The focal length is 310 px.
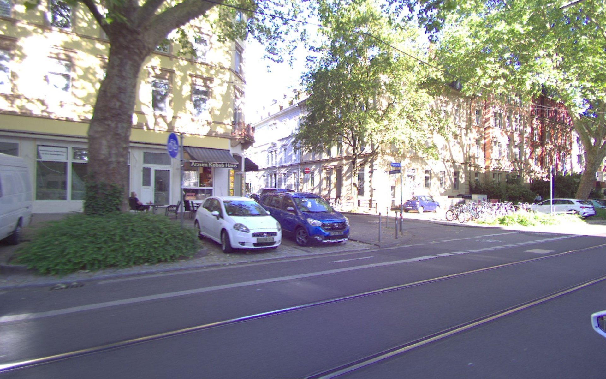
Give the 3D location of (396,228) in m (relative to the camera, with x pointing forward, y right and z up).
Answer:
(14.09, 4.14, -1.59)

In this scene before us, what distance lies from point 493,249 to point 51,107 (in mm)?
20490

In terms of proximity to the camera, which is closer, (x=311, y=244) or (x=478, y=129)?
(x=311, y=244)

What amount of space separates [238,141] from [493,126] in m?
31.4

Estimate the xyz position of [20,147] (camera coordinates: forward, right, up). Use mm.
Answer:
(15303, -14052, 2091)

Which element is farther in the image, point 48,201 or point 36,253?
point 48,201

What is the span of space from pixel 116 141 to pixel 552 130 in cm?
5810

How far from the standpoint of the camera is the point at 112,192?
805 centimetres

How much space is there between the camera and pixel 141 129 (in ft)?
59.3

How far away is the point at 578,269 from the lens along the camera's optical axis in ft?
20.9

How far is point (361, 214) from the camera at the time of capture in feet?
70.3

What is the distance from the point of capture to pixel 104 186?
314 inches

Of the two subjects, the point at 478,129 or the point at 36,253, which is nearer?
the point at 36,253

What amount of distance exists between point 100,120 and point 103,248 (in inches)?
123

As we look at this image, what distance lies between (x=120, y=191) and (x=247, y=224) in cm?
343

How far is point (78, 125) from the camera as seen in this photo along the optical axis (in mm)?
16533

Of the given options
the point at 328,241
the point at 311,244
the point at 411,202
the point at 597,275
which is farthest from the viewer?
the point at 411,202

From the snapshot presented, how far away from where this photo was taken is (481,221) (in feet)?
58.7

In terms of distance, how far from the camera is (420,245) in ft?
31.6

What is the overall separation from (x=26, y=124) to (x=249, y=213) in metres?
14.4

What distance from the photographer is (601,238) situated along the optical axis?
10818mm

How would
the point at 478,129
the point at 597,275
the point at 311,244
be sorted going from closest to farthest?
the point at 597,275 < the point at 311,244 < the point at 478,129

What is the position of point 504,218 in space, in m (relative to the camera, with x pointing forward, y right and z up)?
(17.53, 11.26, -1.45)
